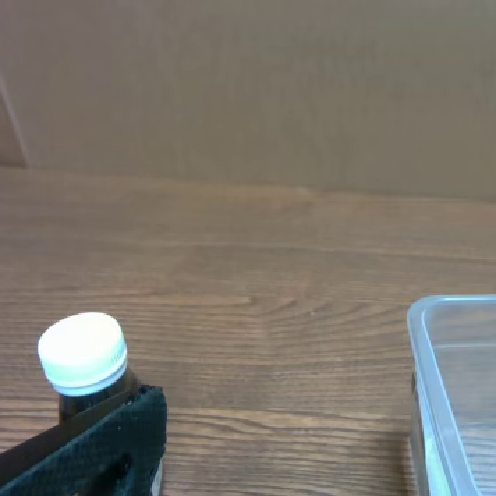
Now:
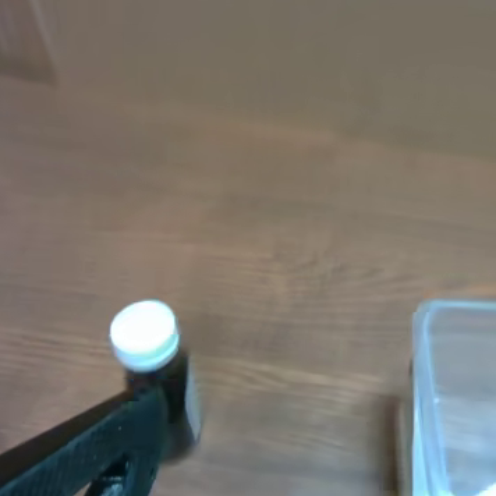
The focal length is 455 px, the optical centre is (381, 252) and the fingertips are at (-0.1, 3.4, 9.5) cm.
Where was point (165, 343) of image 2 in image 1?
[108, 359]
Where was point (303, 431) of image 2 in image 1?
[291, 481]
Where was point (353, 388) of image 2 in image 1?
[347, 427]
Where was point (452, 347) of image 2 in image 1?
[457, 355]
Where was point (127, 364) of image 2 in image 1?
[61, 388]
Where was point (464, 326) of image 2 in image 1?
[467, 326]
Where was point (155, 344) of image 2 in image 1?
[96, 360]
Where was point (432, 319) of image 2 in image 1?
[431, 318]
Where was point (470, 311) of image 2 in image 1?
[470, 305]
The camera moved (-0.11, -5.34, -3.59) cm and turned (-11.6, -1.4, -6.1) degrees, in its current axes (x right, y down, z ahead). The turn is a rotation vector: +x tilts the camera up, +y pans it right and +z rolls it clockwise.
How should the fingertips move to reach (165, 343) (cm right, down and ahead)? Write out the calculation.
Same point in image 1: (108, 359)
Lens distortion: small
Without the rotation = (108, 359) rotated by (11.6, 1.4, 6.1) degrees = (123, 237)
Disparity in y = 237 - 343 = -106 px
Pixels from centre = 237 - 252 = -15 px
Depth = (focal length * move down - pixels from centre * move ahead) / disparity = (455 * (-5.34) - (-15) * (-3.59)) / (-106) = (-2429.7 - 53.85) / (-106) = -2483.55 / (-106) = 23.4 cm
Right of the camera: about -11.2 cm
Down from the camera: about 4.8 cm
From the fingertips = (right, down, depth) - fingertips = (-11.2, 4.8, 23.4) - (-0.1, 3.4, 9.5) = (-11.1, 1.4, 13.9) cm
Between the fingers? no
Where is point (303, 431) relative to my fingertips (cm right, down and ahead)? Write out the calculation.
Same point in image 1: (291, 481)
Lens distortion: small
Without the rotation = (291, 481) rotated by (11.6, 1.4, 6.1) degrees = (291, 365)
Disparity in y = 365 - 431 = -66 px
Pixels from centre = 365 - 252 = 113 px
Depth = (focal length * move down - pixels from centre * move ahead) / disparity = (455 * (-5.34) - 113 * (-3.59)) / (-66) = (-2429.7 - (-405.67)) / (-66) = -2024.03 / (-66) = 30.7 cm
Right of the camera = (x - centre x) * depth / focal length = (303 - 381) * 30.7 / 455 = -5.3 cm
Down from the camera = (y - centre y) * depth / focal length = (431 - 252) * 30.7 / 455 = 12.1 cm
From the fingertips = (right, down, depth) - fingertips = (-5.3, 12.1, 30.7) - (-0.1, 3.4, 9.5) = (-5.2, 8.7, 21.2) cm
Between the fingers? no
